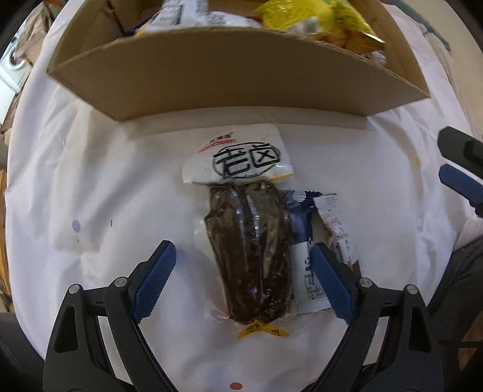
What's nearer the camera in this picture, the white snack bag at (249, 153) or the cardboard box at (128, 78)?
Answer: The cardboard box is closer.
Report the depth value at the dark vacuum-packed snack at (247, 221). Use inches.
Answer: 3.8 inches, roughly.
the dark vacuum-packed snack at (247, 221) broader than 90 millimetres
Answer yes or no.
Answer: no
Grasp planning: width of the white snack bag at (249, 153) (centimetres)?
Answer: It measures about 6.3 centimetres.
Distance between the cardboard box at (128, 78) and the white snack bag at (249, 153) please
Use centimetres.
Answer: They're about 8.5 centimetres apart.
